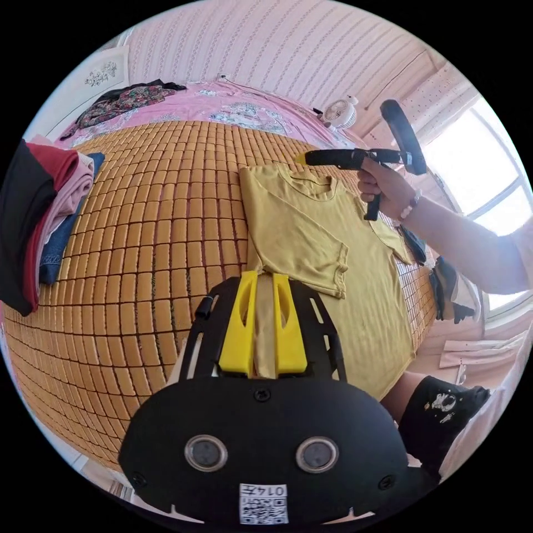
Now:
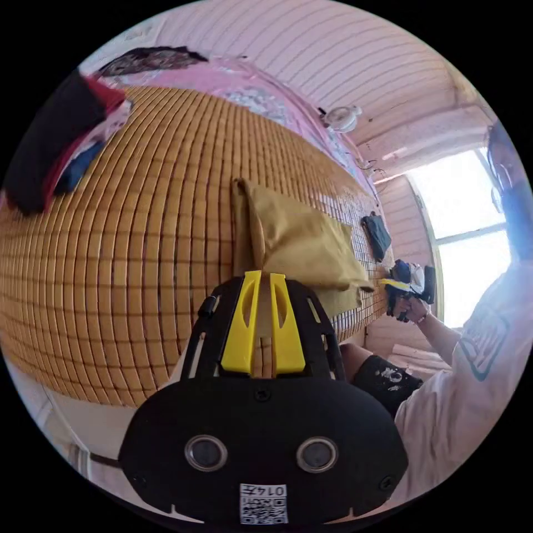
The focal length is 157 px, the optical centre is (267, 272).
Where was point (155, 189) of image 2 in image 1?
[138, 260]
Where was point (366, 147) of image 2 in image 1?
[371, 138]
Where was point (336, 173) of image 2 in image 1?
[354, 174]
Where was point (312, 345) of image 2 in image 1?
on the gripper
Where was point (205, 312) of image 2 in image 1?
on the gripper
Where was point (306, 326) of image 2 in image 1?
on the gripper
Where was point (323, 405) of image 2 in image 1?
on the gripper
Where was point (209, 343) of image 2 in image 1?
on the gripper
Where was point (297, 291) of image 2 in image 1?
on the gripper
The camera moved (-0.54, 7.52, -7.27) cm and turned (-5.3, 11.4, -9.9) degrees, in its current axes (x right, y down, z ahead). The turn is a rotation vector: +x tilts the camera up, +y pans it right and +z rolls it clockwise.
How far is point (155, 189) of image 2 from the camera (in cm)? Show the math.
Match in image 1: (138, 260)
Lens distortion: too large to triangulate
Depth by eye ≈ 19.6 cm
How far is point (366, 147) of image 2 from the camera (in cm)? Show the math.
Match in image 1: (371, 138)
Lens distortion: too large to triangulate
Depth by eye ≈ 132.8 cm
